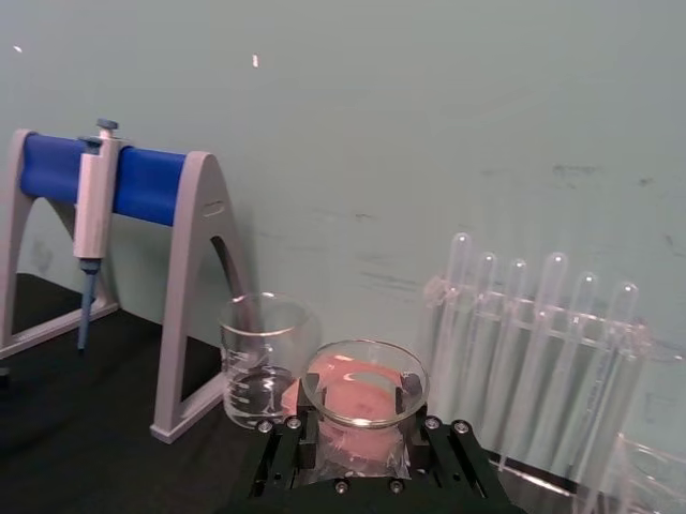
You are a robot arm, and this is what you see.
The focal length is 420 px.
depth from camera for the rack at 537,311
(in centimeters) About 36.2 cm
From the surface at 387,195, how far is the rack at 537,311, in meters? About 0.169 m
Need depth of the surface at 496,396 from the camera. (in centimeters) About 40.5 cm
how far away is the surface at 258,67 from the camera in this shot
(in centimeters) About 43.0 cm
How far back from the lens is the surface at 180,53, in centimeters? About 47.2 cm
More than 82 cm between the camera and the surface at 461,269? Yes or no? No
